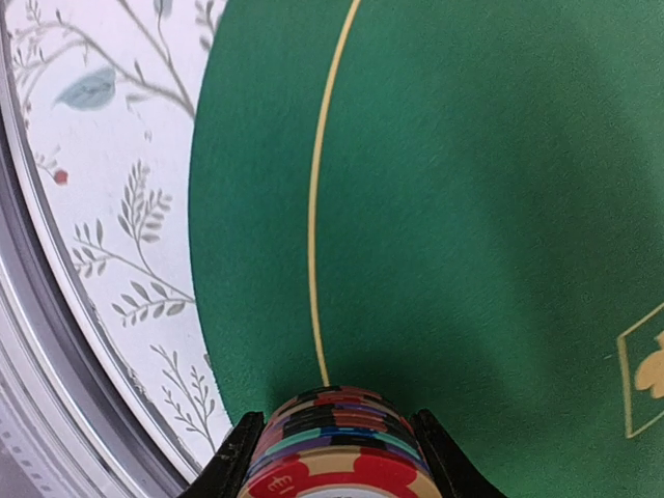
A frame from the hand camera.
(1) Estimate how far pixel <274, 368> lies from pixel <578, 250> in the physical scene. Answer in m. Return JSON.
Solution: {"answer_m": 0.095}
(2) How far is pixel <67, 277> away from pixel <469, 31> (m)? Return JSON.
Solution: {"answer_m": 0.167}
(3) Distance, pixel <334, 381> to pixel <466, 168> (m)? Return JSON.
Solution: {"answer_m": 0.070}
